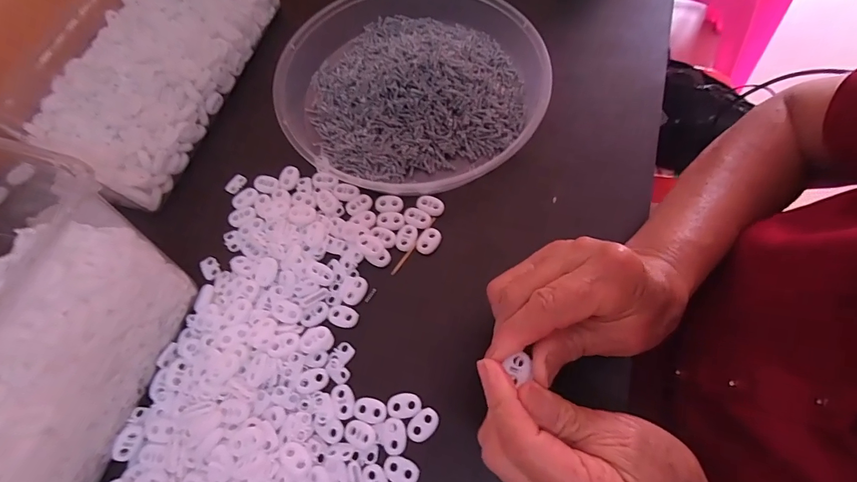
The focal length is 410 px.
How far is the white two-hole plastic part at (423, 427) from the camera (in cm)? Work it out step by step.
Edges: (409, 438), (436, 412)
True size: about 2.5 cm
Size in pixels = sqrt((436 - 409)^2 + (438 - 412)^2) = 37 px
Depth = focal length * true size / size in pixels = 410 * 2.5 / 37 = 27.7 cm
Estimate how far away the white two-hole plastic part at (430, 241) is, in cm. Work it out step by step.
Edges: (436, 229), (421, 253)
True size: about 2.3 cm
Size in pixels = sqrt((436 - 421)^2 + (253 - 229)^2) = 28 px
Depth = focal length * true size / size in pixels = 410 * 2.3 / 28 = 33.7 cm
